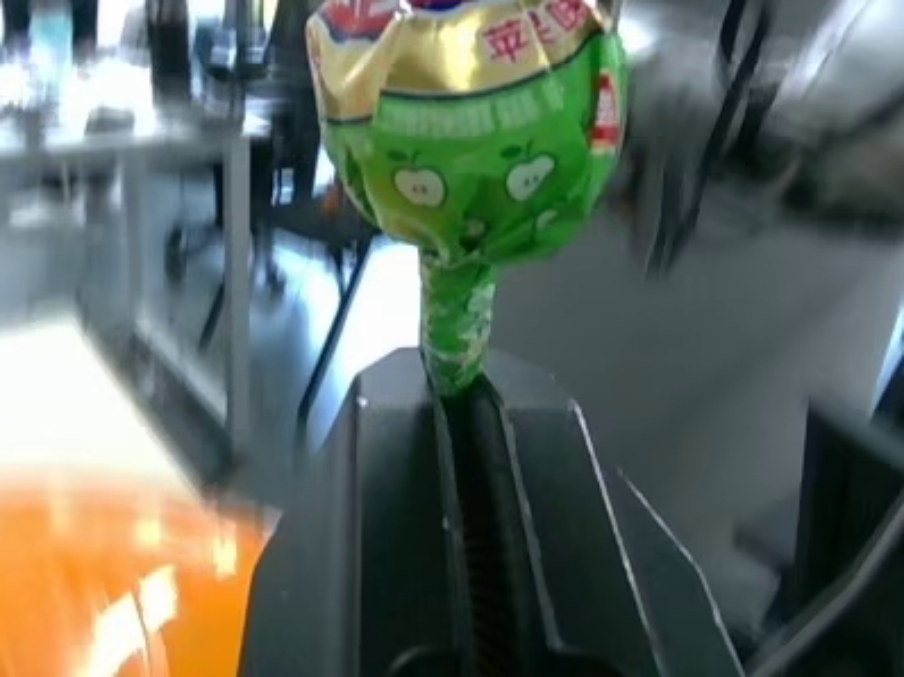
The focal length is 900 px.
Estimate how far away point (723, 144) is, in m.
0.305
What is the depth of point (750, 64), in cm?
29.3
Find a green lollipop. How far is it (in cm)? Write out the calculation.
Pixel: (464, 89)
Edge pixels: (352, 203), (623, 80)
Span in the image = √((623 - 352)² + (203 - 80)²) = 298 px
Real span ≈ 2.6 cm
Distance from the camera = focal length × real span / span in the image = 900 × 2.6 / 298 = 7.9 cm
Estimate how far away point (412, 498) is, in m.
0.070
